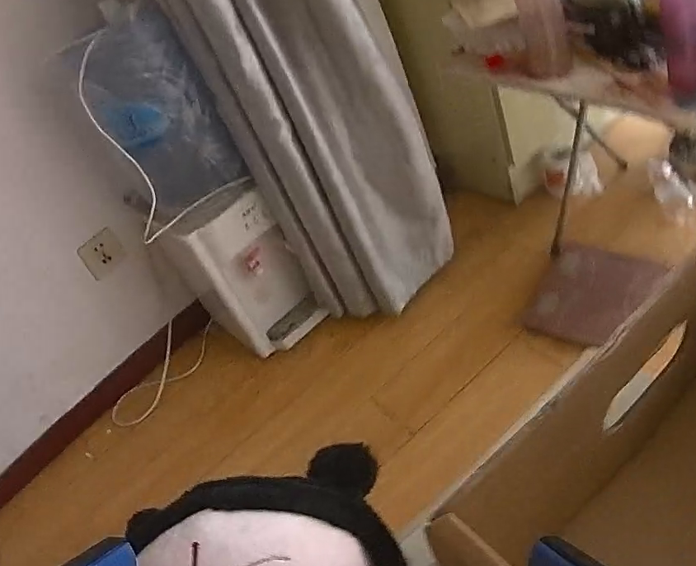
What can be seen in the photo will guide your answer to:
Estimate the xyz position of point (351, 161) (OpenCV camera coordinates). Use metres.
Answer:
(0.007, -0.209, 1.056)

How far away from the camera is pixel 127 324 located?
4.100 ft

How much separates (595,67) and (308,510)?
2.643 feet

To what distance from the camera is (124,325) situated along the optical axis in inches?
49.06

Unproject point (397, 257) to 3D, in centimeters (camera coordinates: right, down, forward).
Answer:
(8.9, -4.8, 114.2)

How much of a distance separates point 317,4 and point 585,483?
0.844 metres

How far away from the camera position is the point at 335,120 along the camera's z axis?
3.347ft

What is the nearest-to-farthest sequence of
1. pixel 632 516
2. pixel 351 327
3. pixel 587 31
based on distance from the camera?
pixel 632 516 → pixel 587 31 → pixel 351 327

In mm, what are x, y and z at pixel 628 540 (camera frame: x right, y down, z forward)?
(148, 127, 279)

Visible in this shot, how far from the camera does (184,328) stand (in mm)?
1325

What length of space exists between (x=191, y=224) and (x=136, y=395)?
42.0cm

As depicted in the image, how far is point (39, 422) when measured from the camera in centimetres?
118.1

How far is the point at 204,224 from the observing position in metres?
1.054

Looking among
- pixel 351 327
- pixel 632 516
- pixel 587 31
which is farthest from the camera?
pixel 351 327

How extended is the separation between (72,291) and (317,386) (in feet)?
1.715

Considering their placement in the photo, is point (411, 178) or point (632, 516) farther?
point (411, 178)

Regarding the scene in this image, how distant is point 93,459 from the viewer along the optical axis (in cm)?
116.5

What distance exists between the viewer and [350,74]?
989mm

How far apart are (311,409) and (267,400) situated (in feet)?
0.315

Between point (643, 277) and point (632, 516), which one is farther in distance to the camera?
point (643, 277)

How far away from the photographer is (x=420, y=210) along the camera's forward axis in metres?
1.133

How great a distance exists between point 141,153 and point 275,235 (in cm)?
29.2

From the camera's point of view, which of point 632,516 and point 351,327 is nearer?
point 632,516
